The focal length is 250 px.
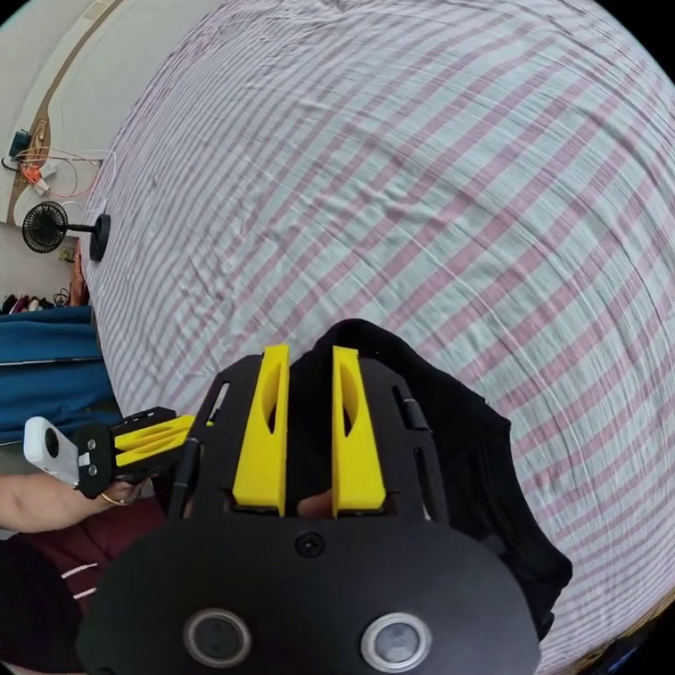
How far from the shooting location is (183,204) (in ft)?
1.18

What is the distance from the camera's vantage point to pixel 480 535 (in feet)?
0.53

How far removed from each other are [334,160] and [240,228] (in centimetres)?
15.0

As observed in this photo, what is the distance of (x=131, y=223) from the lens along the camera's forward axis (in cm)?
47.4

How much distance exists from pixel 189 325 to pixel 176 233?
0.18 metres

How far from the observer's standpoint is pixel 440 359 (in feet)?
0.64

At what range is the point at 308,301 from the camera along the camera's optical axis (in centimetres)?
25.5

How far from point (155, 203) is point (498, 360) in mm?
653

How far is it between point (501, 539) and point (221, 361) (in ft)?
1.25

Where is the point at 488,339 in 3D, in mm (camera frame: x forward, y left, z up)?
(177, -118, 0)

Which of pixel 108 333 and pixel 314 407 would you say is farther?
pixel 108 333

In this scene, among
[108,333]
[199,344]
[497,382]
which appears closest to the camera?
[497,382]

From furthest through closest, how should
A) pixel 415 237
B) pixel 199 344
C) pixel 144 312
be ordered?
pixel 144 312 → pixel 199 344 → pixel 415 237

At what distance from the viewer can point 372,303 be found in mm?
226

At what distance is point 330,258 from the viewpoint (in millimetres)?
246

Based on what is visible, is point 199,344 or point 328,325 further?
point 199,344

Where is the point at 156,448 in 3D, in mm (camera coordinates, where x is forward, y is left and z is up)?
(219, 206, -127)

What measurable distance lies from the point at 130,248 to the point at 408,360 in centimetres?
68.2

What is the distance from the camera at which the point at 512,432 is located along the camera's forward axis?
16.3cm

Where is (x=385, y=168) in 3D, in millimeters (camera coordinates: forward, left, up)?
(213, -50, 165)

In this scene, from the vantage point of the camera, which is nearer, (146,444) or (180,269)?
(146,444)

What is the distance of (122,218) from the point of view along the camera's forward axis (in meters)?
0.51

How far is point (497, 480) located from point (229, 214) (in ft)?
1.41
